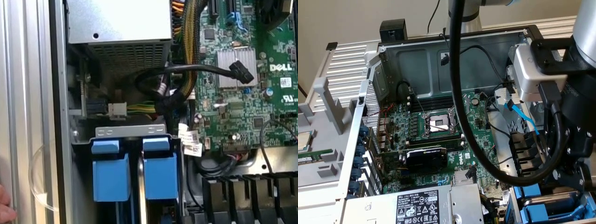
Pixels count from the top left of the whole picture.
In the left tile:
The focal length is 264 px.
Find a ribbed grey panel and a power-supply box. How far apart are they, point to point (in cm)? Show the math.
Ribbed grey panel: at (9, 95), depth ~ 33.1 cm
Power-supply box: at (120, 4), depth ~ 16.1 cm
Gap in the image plane ~ 16.7 cm
Depth gap = 33.1 - 16.1 = 17.0 cm
Total distance = sqrt(gap in the image plane**2 + depth gap**2) = sqrt(16.7**2 + 17.0**2) = 23.8 cm
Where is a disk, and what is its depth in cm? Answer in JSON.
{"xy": [160, 169], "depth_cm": 17.0}
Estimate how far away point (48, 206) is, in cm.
32.9
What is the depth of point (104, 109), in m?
0.187
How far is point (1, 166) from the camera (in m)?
0.329
